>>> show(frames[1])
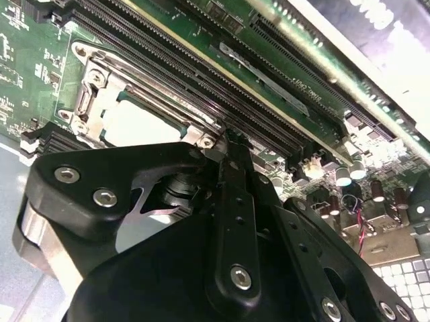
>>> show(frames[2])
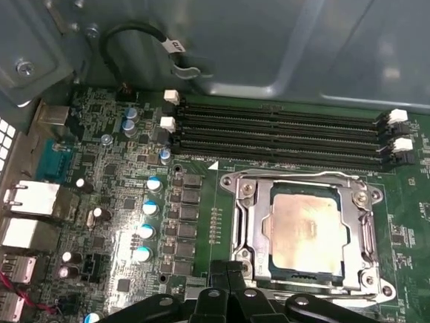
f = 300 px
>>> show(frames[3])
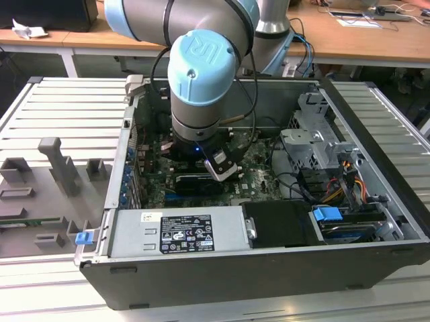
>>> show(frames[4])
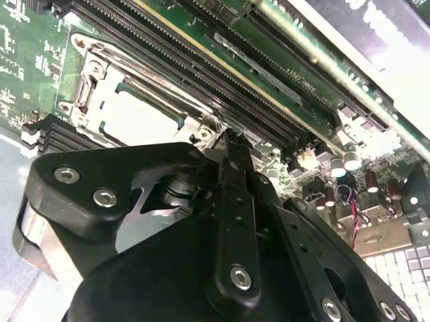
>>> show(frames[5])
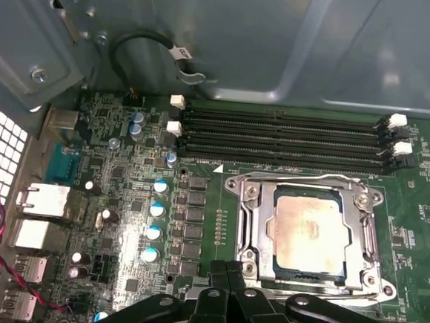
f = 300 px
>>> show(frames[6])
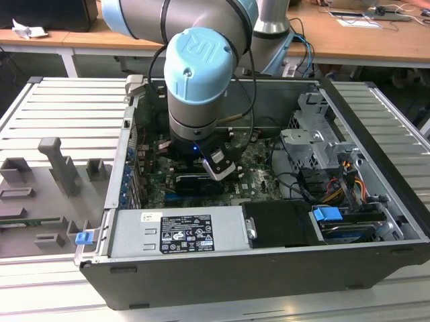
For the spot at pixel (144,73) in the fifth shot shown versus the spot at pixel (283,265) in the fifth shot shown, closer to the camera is the spot at pixel (283,265) in the fifth shot shown.
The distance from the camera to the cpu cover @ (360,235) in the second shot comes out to 17 centimetres.
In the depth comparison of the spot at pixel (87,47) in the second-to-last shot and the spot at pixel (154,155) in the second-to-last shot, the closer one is the spot at pixel (87,47) in the second-to-last shot.
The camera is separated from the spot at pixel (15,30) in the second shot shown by 12 centimetres.
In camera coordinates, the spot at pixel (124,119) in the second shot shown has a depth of 20 centimetres.
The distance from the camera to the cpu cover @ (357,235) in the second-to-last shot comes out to 18 centimetres.
